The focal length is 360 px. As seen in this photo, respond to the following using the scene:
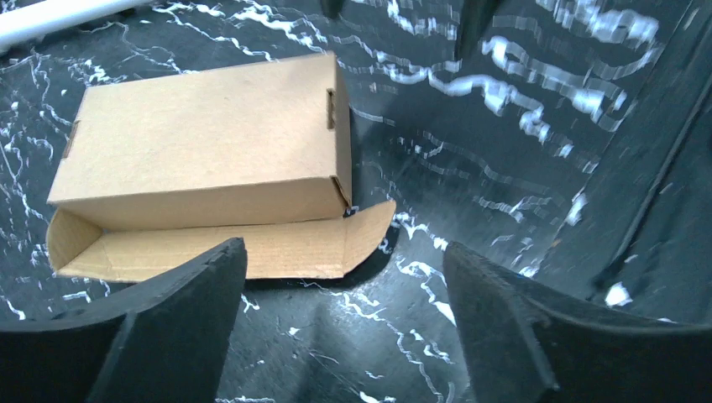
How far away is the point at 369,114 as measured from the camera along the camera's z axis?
0.27m

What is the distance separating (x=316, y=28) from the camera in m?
0.32

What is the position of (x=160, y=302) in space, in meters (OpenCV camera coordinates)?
(-0.043, 0.022, 0.083)

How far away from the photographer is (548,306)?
0.265 ft

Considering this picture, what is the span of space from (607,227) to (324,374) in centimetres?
19.9

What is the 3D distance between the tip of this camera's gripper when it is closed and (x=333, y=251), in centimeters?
6.8

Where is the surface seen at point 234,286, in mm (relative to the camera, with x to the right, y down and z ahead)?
(-43, 31, 136)

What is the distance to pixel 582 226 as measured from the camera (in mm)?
232

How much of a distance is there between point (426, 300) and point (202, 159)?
0.16 metres

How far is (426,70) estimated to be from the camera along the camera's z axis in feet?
0.93

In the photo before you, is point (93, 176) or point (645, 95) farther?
point (645, 95)

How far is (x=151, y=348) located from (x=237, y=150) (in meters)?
0.15

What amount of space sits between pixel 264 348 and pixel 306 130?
131 millimetres

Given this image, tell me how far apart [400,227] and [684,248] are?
164 millimetres

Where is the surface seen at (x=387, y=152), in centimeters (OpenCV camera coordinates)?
(2.7, -3.7, 25.8)

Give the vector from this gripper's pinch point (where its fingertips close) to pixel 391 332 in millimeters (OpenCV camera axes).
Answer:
(27, 56, 60)

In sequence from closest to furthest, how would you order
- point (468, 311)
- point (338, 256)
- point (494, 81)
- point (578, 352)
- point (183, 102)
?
point (578, 352), point (468, 311), point (338, 256), point (183, 102), point (494, 81)

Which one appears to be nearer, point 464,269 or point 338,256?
point 464,269

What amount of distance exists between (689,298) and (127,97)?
363mm

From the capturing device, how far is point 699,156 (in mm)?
227

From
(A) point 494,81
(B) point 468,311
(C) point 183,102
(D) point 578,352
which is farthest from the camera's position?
(A) point 494,81

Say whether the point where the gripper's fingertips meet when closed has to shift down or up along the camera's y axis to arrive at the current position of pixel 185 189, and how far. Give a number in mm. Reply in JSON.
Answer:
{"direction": "up", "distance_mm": 27}

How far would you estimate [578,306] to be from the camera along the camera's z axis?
0.272ft

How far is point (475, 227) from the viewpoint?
22.7cm

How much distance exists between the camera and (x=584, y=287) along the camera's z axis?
217 millimetres

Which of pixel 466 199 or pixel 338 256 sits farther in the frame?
pixel 466 199

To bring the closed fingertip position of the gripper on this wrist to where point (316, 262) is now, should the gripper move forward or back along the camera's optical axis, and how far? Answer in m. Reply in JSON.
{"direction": "forward", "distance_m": 0.063}
